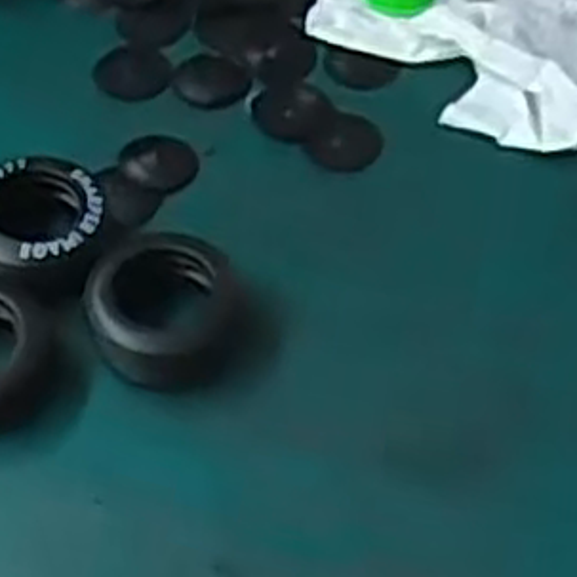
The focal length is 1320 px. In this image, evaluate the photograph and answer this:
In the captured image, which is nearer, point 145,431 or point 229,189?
point 145,431

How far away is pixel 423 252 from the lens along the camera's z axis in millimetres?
445

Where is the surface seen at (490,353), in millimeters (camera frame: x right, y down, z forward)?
(63, 21, 425)

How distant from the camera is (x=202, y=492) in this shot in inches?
15.46

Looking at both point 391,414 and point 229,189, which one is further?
point 229,189

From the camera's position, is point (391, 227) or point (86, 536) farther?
point (391, 227)

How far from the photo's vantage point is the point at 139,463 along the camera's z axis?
1.301ft

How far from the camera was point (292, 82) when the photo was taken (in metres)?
0.491

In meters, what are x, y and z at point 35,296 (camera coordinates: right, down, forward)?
(-0.080, 0.002, 0.414)

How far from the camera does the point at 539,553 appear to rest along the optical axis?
38.7cm

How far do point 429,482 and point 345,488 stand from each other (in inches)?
0.99

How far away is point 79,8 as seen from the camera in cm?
51.7

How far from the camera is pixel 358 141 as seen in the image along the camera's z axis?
0.478 m

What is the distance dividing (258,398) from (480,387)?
0.228 ft

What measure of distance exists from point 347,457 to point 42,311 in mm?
106

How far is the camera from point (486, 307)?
43.4 cm

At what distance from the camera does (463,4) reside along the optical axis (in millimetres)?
500

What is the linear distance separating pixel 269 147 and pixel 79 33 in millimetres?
97

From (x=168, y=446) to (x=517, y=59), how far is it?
0.623ft

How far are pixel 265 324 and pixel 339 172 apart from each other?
0.075m

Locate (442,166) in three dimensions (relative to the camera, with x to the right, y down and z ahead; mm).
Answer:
(54, -43, 471)
